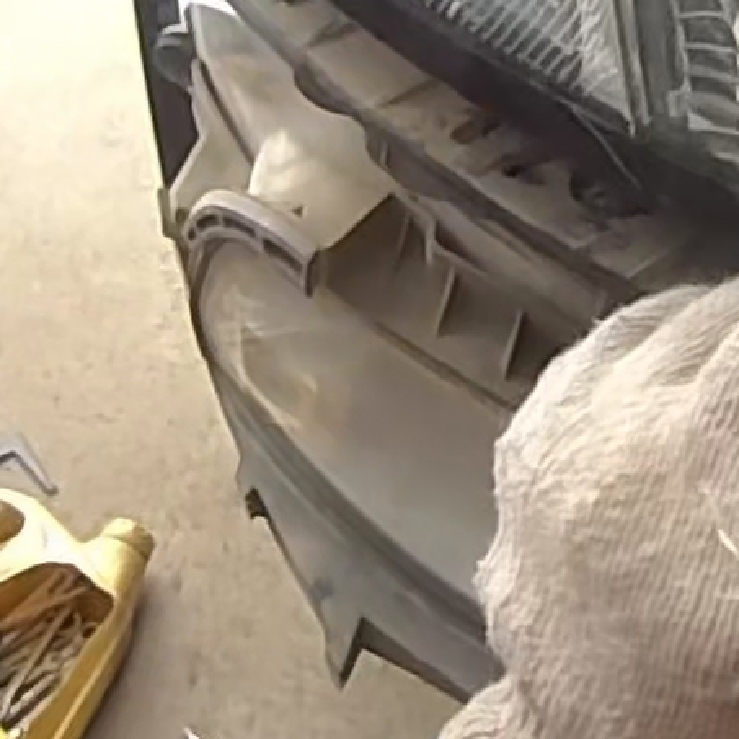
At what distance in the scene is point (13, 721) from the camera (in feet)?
3.599

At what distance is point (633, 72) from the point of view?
8.75 inches

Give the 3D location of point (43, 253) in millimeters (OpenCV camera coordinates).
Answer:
(-426, -152, 1532)

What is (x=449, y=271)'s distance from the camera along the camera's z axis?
1.104ft

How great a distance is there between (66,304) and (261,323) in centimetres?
103.5

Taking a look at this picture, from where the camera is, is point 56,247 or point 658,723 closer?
point 658,723

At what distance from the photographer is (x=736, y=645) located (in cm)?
15.5

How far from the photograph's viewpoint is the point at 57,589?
1167 mm

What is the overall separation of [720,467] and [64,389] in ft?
4.154

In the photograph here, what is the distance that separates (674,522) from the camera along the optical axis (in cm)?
16.6

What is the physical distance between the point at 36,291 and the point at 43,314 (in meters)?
0.052

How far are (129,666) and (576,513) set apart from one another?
1021 mm

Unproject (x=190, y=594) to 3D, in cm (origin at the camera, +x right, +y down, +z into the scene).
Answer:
(-17.7, 21.9, 117.0)

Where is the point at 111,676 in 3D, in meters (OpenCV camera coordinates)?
(-0.242, 0.285, 1.118)

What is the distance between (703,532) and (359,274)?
0.195 metres

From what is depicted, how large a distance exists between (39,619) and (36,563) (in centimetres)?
6.4

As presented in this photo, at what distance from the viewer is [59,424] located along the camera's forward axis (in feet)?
4.368

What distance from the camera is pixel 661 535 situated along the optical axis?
0.545ft

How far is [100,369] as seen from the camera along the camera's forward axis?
1.378 m
